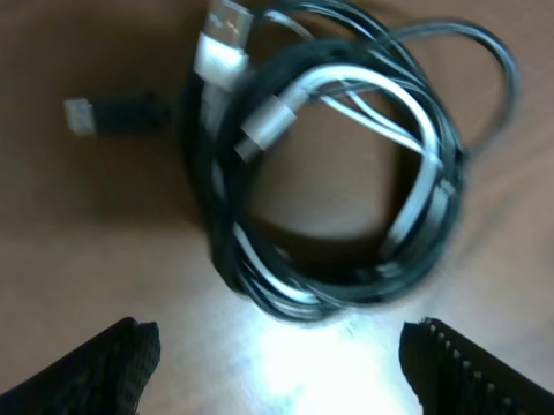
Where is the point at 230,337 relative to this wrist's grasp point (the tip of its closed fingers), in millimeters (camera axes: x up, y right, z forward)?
(-27, -23, 82)

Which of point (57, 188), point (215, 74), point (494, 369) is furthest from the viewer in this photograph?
point (57, 188)

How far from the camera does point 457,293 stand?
0.620ft

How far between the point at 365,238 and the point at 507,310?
0.09 meters

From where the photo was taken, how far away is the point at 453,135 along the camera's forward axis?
0.17 m

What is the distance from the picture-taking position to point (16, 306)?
0.543 feet

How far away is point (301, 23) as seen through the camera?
17.2 cm

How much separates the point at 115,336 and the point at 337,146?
128 mm

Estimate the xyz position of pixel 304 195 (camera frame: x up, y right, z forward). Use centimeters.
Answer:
(0.6, 1.3, 17.7)

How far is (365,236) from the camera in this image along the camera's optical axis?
18.1 centimetres

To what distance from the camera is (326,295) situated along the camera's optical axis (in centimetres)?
16.0

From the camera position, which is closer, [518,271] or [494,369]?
[494,369]

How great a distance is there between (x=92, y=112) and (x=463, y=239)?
18.5cm

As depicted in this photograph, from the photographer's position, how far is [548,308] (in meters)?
0.20

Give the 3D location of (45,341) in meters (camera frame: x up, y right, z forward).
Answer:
(-0.060, -0.104, 0.168)

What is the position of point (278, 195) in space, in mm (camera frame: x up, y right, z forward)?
(6, 1, 176)

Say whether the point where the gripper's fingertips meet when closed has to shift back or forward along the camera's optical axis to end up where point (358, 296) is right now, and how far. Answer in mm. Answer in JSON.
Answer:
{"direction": "forward", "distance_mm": 68}

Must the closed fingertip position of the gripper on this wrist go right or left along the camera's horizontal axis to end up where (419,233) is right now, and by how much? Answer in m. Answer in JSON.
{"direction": "right", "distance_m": 0.066}

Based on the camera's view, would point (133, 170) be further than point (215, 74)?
Yes

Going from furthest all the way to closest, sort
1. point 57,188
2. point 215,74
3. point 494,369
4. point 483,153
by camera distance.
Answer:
point 483,153
point 57,188
point 215,74
point 494,369

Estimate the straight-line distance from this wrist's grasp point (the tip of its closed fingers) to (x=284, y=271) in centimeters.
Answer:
6.1

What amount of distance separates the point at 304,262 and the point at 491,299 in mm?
101

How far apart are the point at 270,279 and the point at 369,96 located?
0.10 metres

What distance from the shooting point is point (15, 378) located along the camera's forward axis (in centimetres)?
16.8

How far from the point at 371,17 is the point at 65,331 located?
0.650 ft

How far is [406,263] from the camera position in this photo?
0.17m
